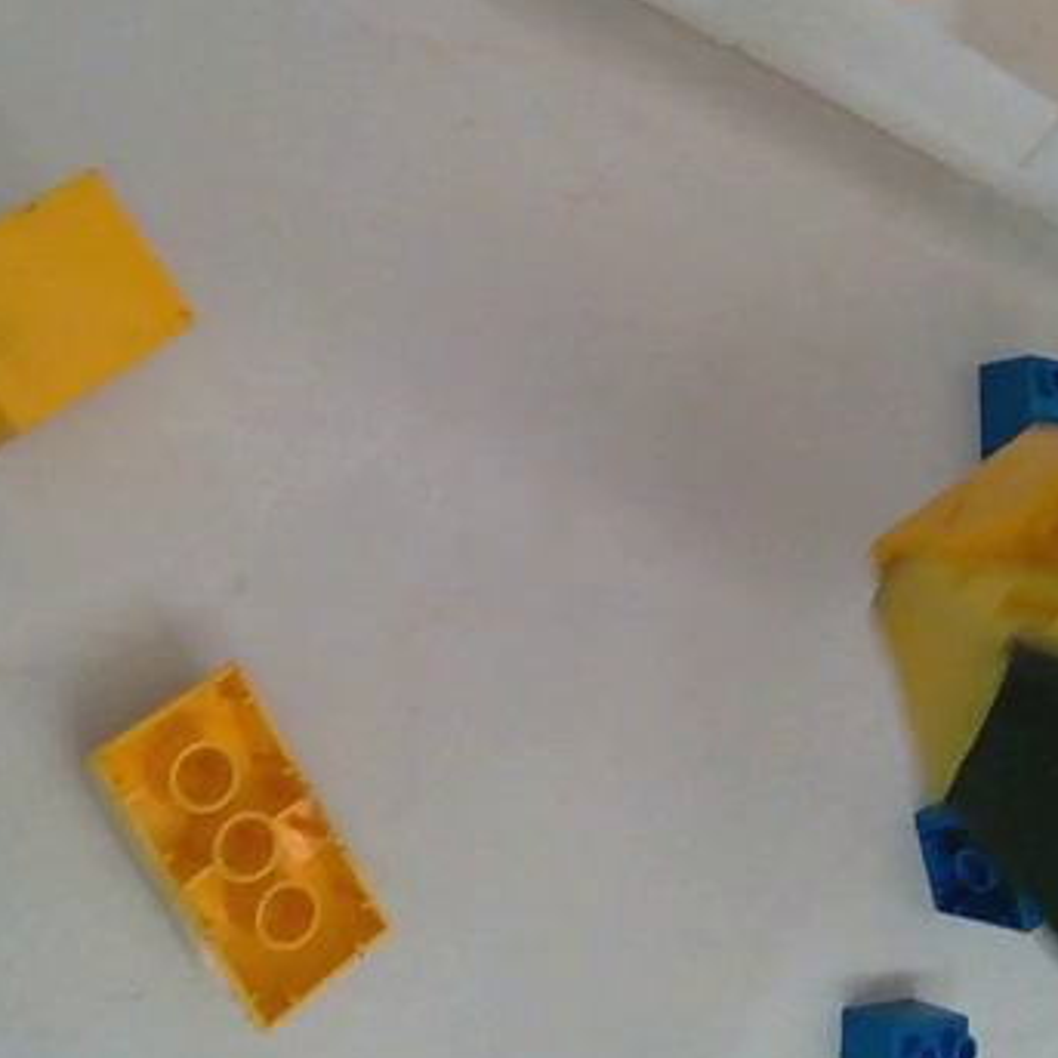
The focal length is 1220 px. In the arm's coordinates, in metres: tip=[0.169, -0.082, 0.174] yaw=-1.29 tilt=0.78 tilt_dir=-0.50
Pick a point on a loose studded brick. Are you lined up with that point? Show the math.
Loose studded brick: pixel (242, 843)
Where the gripper would land, going straight down: (53, 778)
Gap right in the image ≈ 0.030 m
Gap up in the image ≈ -0.013 m
Image right, in the arm's axes = (cos(yaw), sin(yaw)) = (cos(-1.29), sin(-1.29)) = (0.277, -0.961)
Image up, in the arm's axes = (-sin(yaw), cos(yaw)) = (0.961, 0.277)
Move = gap right × image right + gap up × image up = 0.030 × (0.277, -0.961) + (-0.013) × (0.961, 0.277) = (-0.004, -0.032) m
New position = tip + move = (0.169, -0.082) + (-0.004, -0.032) = (0.165, -0.114) m
Distance to move = √((-0.004)² + (-0.032)²) = 0.032 m
Lined up (within 0.02 m)? 0.032 ≥ 0.02, so no
